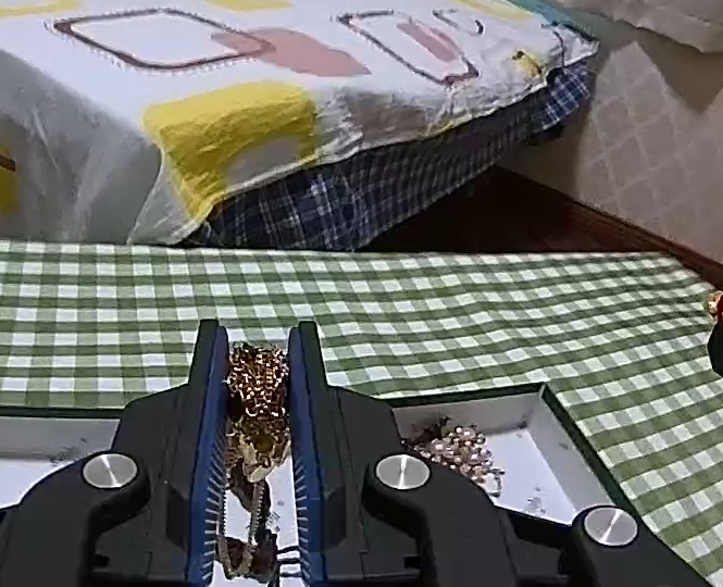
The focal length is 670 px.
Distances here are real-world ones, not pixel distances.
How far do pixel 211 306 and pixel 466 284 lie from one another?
226 mm

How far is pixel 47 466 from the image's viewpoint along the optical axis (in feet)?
1.017

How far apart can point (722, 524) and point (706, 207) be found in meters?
1.516

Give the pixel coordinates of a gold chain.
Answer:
[254,401]

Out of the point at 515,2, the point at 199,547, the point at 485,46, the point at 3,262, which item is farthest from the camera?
the point at 515,2

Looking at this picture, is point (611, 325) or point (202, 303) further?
point (611, 325)

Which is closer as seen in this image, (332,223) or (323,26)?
(332,223)

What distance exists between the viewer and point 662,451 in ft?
1.386

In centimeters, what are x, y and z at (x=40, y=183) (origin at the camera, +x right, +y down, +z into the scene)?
(-31.1, -10.2, 59.3)

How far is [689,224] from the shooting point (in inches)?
66.97

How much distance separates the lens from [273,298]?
0.508 metres

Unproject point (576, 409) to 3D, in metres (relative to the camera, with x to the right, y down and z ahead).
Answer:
(0.149, 0.083, 0.445)

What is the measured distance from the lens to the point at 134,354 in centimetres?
41.4

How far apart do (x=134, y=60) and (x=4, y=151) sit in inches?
6.65

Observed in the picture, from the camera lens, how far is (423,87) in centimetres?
92.8

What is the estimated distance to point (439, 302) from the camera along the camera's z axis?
1.811 ft

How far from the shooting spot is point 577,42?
1.554 m

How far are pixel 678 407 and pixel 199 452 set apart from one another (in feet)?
1.540
